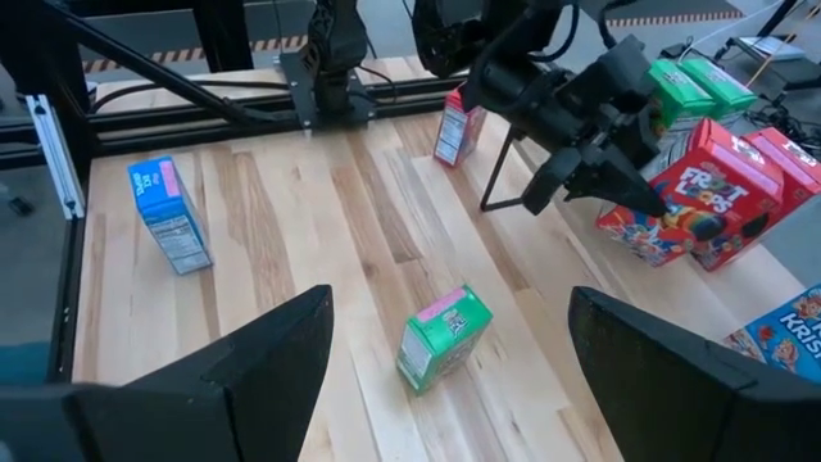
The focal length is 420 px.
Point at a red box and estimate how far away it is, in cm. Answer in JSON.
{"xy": [713, 179], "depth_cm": 30.9}
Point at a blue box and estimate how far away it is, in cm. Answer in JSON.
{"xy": [167, 211], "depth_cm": 42.1}
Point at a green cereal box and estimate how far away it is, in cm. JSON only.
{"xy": [443, 331], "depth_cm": 37.2}
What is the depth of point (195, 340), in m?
0.46
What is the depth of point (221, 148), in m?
0.64
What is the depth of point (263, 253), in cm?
53.9
